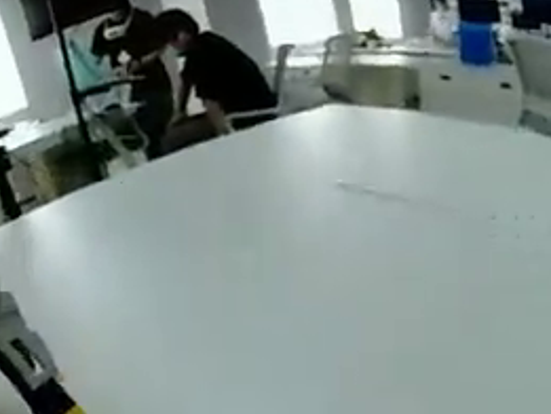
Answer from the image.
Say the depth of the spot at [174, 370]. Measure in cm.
Around 30.7 cm.

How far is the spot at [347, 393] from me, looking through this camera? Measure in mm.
Around 272 mm.

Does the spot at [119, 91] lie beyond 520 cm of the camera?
No.

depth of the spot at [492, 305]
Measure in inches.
Its depth is about 13.7 in.

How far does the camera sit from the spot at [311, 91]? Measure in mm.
The depth is 2937 mm.

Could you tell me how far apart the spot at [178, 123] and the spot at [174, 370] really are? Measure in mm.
~2251 mm

